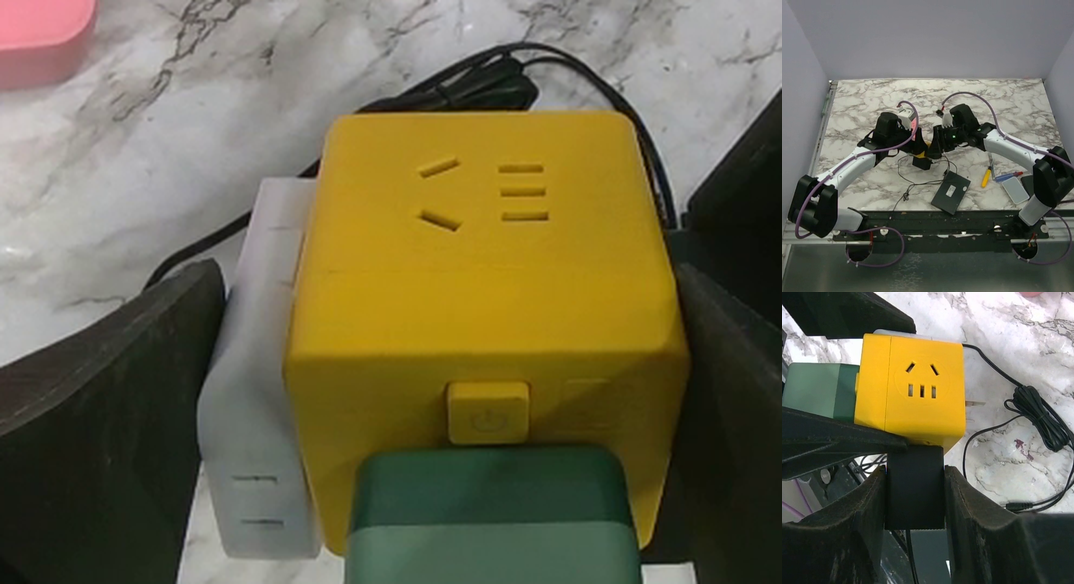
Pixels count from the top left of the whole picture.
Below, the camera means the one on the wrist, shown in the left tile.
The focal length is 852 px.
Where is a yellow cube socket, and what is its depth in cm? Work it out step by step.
Location: (484, 297)
Edges: (289, 336), (682, 322)
Apparent size = sqrt((682 - 289)^2 + (336 - 322)^2) = 393 px
Actual size: about 5.6 cm
Depth = focal length * actual size / apparent size = 852 * 5.6 / 393 = 12.1 cm
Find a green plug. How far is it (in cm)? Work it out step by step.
Location: (495, 567)
Edges: (346, 565), (639, 565)
Apparent size = 639 - 346 = 293 px
Actual size: about 4.0 cm
Depth = focal length * actual size / apparent size = 852 * 4.0 / 293 = 11.6 cm
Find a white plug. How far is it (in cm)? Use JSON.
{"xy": [261, 405], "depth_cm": 12.8}
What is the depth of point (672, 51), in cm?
31.6
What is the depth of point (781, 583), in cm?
8.7
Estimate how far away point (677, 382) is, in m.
0.122
